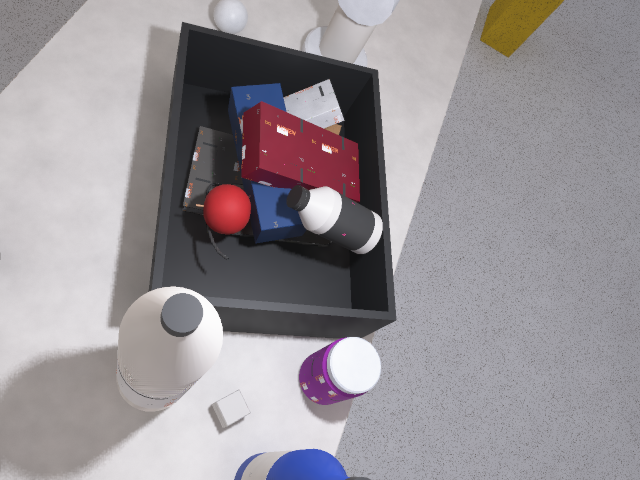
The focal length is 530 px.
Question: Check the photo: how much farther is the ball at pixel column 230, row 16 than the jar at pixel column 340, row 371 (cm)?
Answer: 23.7

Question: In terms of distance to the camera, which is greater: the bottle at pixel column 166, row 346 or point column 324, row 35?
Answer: point column 324, row 35

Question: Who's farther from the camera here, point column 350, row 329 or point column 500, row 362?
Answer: point column 500, row 362

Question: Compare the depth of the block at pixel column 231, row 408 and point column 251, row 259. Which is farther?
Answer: point column 251, row 259

